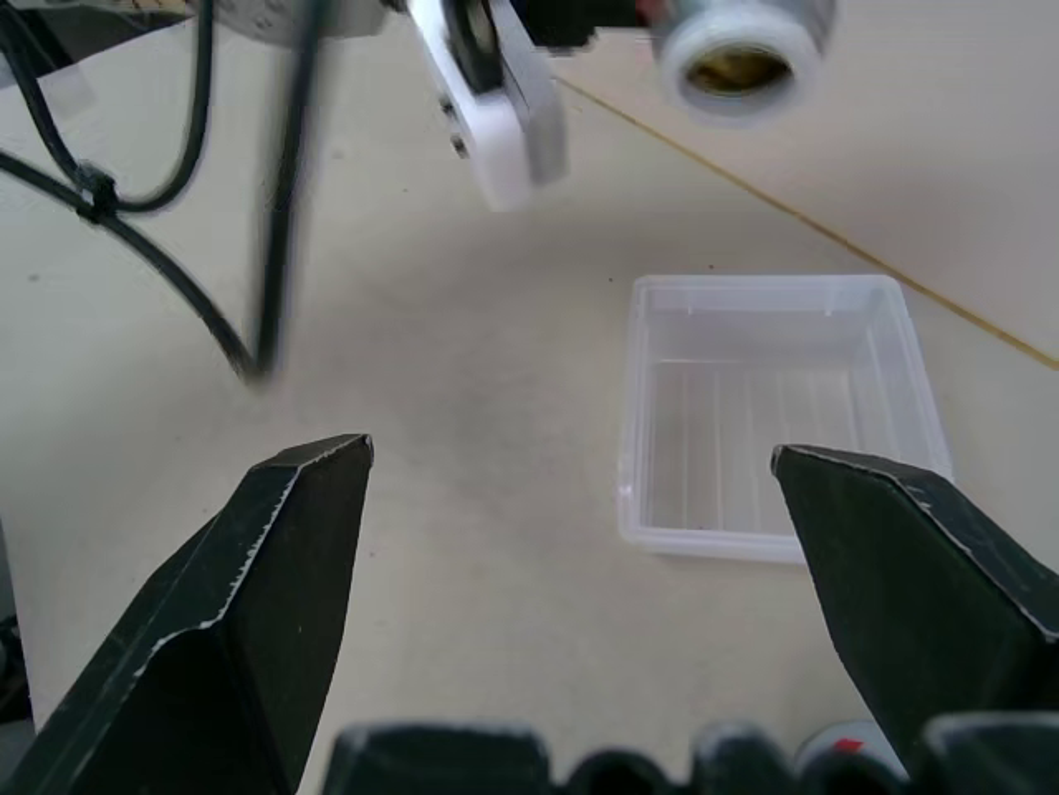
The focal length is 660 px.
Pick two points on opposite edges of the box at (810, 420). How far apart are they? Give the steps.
True span ≈ 10.9 cm
Endpoints: (622, 420), (939, 420)
Apparent span = 939 - 622 = 317 px
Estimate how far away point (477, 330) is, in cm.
30.6
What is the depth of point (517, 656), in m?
0.214
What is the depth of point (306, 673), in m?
0.074
